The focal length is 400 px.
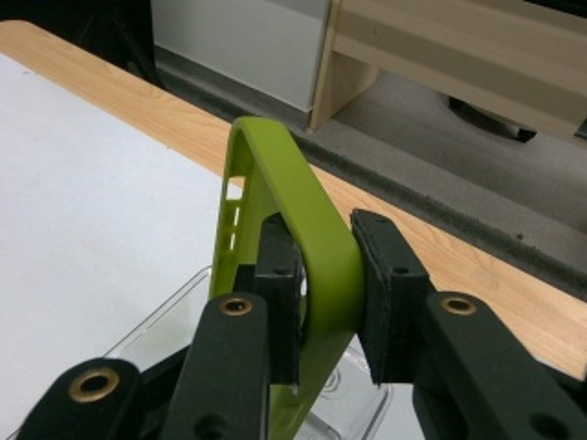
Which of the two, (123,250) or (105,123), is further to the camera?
(105,123)

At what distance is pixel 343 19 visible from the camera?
1.277 m

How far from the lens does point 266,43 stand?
1.453 m

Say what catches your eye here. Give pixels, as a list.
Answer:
- clear tray [169, 330]
- green case [310, 263]

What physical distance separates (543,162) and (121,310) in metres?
1.854

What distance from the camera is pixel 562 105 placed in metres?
1.070

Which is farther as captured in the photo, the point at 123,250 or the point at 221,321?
the point at 123,250

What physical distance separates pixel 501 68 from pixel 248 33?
875 mm

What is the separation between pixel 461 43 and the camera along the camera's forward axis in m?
1.124

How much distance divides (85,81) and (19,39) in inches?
5.87

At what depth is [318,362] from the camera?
0.089 metres

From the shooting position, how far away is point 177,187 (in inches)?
13.00

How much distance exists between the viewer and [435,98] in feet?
6.402

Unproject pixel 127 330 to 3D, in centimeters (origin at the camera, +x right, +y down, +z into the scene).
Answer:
(-9.9, 6.6, 23.6)

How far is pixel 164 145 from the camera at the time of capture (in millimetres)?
367

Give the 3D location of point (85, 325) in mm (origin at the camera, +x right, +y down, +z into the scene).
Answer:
(-124, 63, 235)

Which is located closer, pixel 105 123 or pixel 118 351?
pixel 118 351

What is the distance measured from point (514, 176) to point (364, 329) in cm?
170.9
